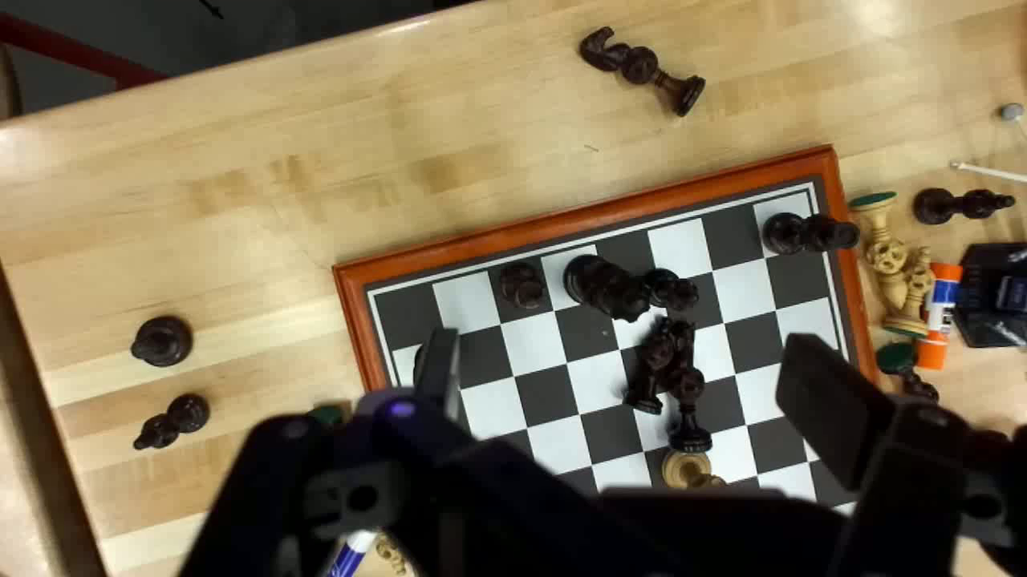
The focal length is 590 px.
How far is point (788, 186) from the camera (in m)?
0.427
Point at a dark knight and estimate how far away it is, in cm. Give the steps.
Location: (640, 66)
Edge pixels: (585, 36), (696, 101)
Apparent size = sqrt((696 - 585)^2 + (101 - 36)^2) = 129 px
True size ≈ 9.0 cm
Distance = focal length * true size / apparent size = 590 * 9.0 / 129 = 41.2 cm
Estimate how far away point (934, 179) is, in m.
0.450
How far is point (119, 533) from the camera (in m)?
0.437
